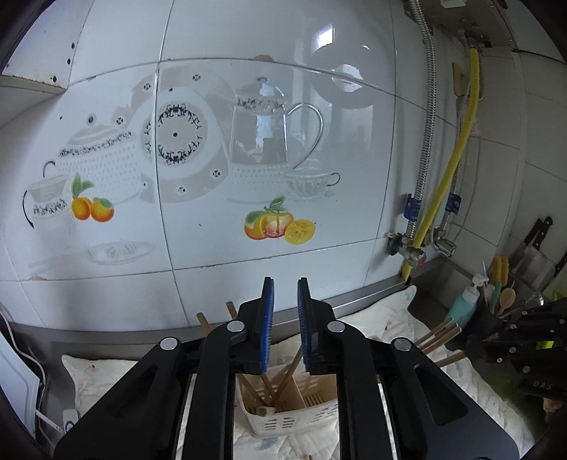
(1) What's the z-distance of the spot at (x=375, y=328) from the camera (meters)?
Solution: 0.425 m.
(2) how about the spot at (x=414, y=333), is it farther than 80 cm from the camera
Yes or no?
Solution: No.
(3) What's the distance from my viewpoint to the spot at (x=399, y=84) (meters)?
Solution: 0.263 m.
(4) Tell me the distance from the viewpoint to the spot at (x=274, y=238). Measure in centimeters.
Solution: 29.0 cm.
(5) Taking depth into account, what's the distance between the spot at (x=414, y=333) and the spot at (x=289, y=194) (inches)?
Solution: 17.4 in.
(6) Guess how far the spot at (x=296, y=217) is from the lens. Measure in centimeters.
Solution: 29.0 cm.
